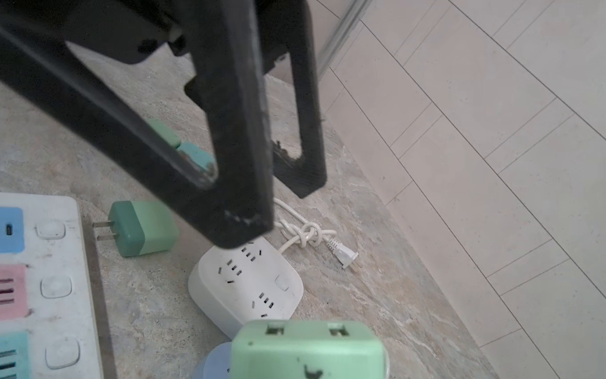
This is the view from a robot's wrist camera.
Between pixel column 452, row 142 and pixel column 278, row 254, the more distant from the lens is pixel column 452, row 142.
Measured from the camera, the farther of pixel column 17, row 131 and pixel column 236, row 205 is pixel column 17, row 131.
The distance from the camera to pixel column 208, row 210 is 67 mm.
